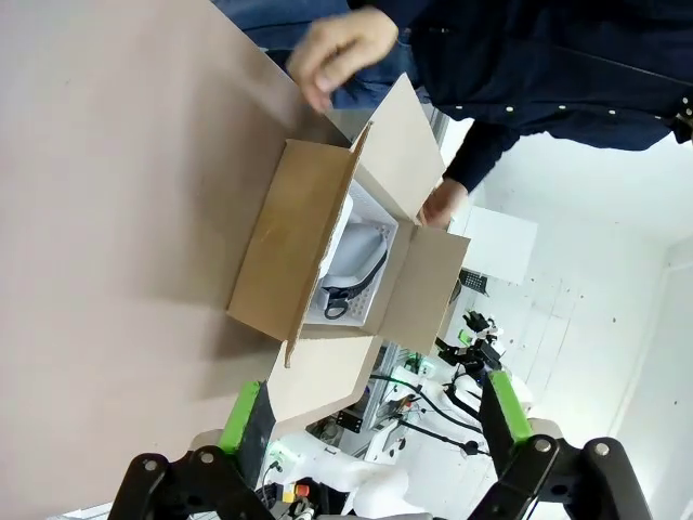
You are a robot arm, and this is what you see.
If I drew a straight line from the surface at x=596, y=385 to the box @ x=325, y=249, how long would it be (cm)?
Approx. 346.4 cm
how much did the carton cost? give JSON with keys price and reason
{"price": null, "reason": "can't tell, a photo doesn't show what it cost"}
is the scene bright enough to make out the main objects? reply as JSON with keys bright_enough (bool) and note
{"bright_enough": true, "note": "well lit, main objects are easy to make out"}
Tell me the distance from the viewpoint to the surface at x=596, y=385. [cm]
Approx. 287.1 cm
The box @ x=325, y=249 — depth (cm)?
Approx. 44.7 cm
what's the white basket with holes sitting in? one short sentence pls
The white basket is inside the open cardboard box.
